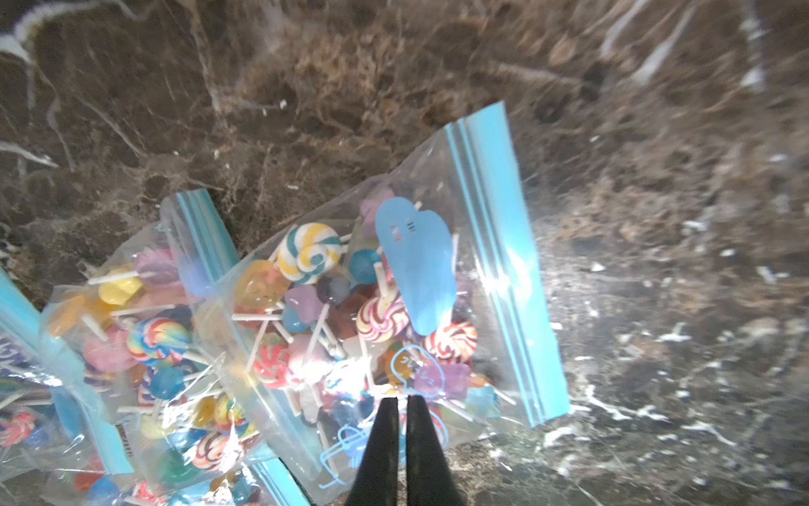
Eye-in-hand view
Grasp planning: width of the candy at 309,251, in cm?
2.8 centimetres

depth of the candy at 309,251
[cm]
11.4 centimetres

